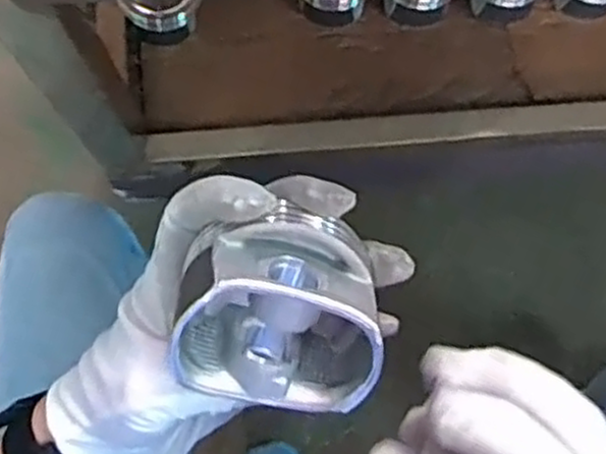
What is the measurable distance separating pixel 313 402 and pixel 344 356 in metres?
0.025

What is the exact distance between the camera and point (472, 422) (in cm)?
24.1

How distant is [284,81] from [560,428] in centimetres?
51.4

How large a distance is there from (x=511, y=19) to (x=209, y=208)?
1.677ft

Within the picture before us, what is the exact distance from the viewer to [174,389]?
0.300 m

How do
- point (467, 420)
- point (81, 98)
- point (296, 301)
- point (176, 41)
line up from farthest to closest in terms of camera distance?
1. point (176, 41)
2. point (81, 98)
3. point (296, 301)
4. point (467, 420)

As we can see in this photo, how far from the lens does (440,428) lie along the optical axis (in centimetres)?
24.2

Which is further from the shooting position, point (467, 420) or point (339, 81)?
point (339, 81)

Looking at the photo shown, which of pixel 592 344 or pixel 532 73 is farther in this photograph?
pixel 592 344

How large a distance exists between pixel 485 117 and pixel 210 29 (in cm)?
25.6

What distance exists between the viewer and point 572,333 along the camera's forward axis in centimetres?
120.4

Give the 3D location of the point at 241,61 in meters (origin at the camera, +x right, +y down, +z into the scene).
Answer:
(-0.056, -0.150, 0.716)

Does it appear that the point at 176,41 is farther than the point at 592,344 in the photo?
No

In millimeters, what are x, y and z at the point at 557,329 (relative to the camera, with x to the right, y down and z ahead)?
(394, 158, 1219)

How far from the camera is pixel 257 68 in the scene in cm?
71.7

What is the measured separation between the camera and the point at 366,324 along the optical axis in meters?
0.275

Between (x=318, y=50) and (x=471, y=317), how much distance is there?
0.702 meters

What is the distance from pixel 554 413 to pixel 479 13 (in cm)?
52.8

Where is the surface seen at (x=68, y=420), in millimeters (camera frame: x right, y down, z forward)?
(-102, 84, 339)

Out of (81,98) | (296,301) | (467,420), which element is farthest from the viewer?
(81,98)

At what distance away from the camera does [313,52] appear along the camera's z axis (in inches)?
27.98

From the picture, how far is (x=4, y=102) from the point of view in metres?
1.216

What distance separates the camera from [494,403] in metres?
0.244
